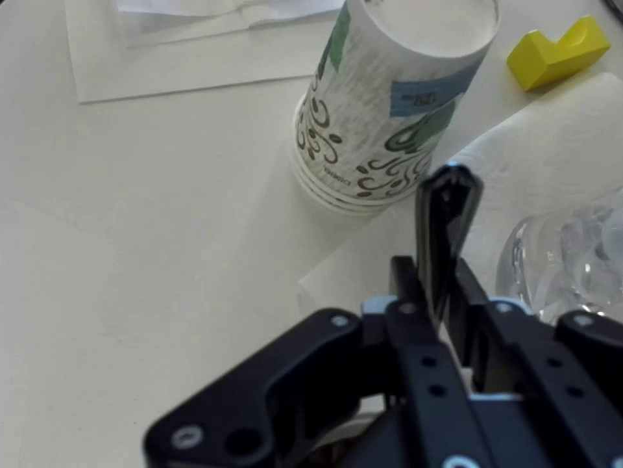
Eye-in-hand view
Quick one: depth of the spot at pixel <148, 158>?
I'd say 0.287 m.
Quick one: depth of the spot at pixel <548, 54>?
I'd say 0.320 m.
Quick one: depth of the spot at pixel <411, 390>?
I'd say 0.088 m.
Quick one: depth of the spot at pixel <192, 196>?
I'd say 0.284 m.
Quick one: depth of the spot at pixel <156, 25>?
I'd say 0.311 m.
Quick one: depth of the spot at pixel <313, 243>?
I'd say 0.286 m.
